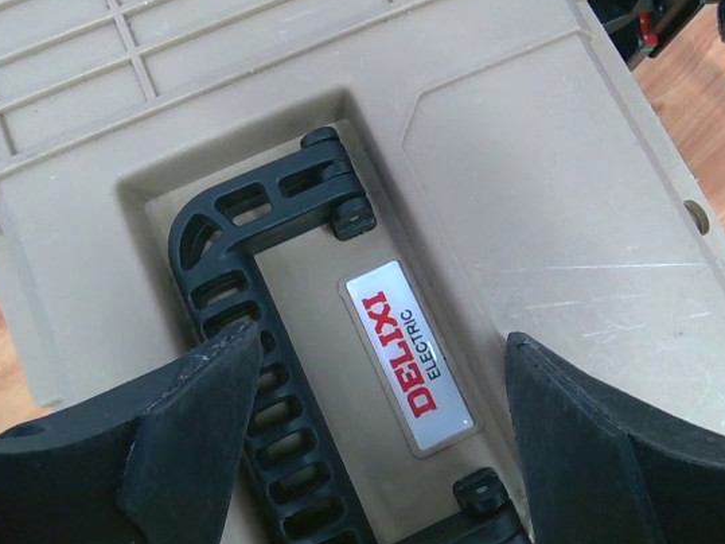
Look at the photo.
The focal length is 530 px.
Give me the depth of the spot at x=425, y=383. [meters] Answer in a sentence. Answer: The camera is 0.154 meters from the spot at x=425, y=383.
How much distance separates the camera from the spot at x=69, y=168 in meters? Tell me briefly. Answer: Around 0.157 meters.
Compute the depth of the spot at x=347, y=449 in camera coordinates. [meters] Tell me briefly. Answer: About 0.152 meters.
